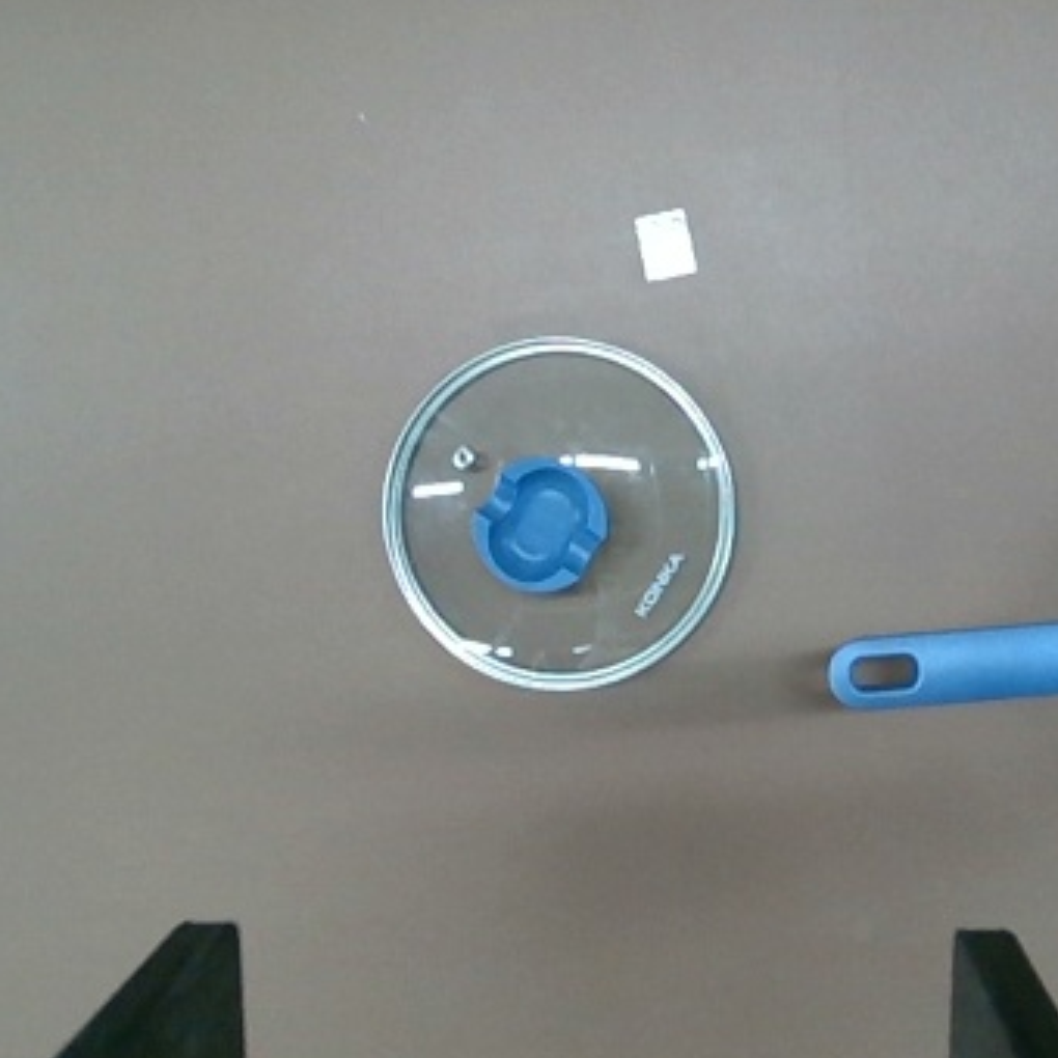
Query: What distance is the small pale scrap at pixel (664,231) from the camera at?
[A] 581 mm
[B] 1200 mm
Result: [A]
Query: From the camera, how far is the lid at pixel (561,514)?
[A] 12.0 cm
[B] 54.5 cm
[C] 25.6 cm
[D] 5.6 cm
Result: [B]
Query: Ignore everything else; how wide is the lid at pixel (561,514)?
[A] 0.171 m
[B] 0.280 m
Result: [A]
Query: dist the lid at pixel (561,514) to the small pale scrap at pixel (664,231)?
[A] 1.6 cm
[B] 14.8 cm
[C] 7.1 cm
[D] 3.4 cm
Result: [B]
